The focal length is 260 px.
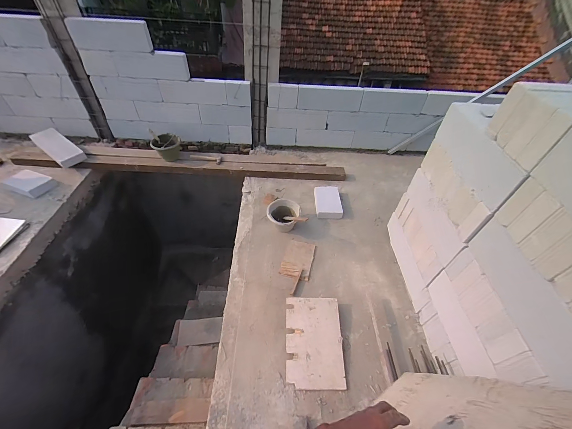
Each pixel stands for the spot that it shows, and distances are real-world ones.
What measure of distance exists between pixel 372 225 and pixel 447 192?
0.81 m

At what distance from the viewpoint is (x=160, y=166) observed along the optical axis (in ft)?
7.69

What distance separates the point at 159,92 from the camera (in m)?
2.32

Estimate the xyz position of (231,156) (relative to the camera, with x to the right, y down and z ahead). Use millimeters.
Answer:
(-527, -556, 2463)

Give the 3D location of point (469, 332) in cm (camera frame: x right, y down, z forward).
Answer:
(79.0, 51.0, 110.5)

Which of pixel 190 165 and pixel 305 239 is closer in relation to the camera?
pixel 305 239

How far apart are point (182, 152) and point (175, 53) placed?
2.714 feet

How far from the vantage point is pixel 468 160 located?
1.22 meters

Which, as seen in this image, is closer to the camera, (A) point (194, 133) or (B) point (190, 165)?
(B) point (190, 165)

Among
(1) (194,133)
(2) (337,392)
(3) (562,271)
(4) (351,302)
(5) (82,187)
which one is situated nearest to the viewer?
(3) (562,271)

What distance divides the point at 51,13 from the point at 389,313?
3068mm

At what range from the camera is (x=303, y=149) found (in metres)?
2.83

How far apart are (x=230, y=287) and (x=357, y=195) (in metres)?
1.31

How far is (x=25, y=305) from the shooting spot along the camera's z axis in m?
1.74

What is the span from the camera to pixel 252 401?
1.22 meters

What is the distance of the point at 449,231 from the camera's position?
1309 millimetres

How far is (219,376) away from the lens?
128.5 centimetres

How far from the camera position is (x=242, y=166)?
93.52 inches

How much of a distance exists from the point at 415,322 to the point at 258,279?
0.96 metres

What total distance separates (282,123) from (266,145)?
292 mm

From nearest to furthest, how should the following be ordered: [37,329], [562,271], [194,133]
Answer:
[562,271] < [37,329] < [194,133]

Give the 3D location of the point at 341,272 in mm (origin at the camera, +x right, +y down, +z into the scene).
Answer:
(365, 381, 1685)

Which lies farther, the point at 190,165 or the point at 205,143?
the point at 205,143
